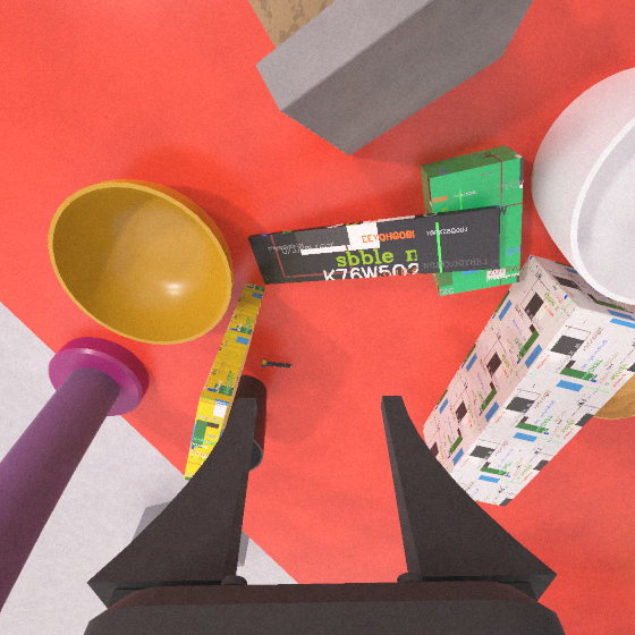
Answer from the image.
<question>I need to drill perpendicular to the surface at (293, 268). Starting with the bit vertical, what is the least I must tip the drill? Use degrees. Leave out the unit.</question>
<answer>14</answer>
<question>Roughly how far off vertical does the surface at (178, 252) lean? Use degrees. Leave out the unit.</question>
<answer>90</answer>
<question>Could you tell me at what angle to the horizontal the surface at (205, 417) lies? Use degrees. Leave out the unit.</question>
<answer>0</answer>
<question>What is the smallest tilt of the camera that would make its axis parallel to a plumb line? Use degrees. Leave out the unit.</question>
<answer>34</answer>
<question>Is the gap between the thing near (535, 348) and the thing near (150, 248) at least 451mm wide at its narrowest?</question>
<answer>No</answer>
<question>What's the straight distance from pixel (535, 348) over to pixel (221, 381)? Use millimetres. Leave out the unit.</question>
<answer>213</answer>
